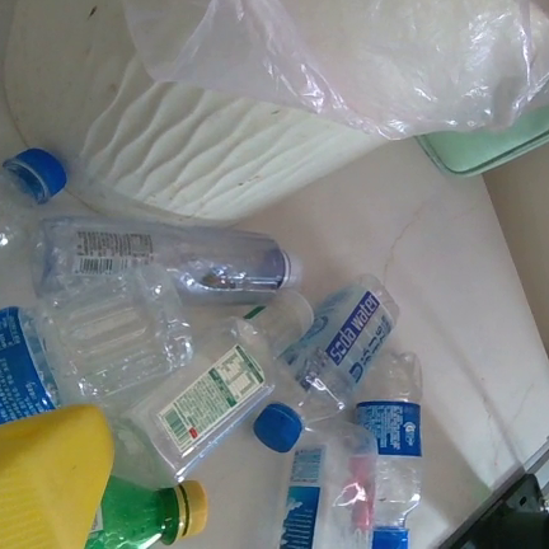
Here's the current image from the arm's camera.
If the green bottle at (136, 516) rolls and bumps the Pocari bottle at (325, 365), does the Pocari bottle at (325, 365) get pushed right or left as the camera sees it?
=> right
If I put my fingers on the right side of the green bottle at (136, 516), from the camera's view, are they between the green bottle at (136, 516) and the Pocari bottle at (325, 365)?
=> yes
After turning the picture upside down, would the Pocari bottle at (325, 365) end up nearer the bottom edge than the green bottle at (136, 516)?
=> yes
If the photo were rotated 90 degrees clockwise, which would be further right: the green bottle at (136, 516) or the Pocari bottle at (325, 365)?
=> the Pocari bottle
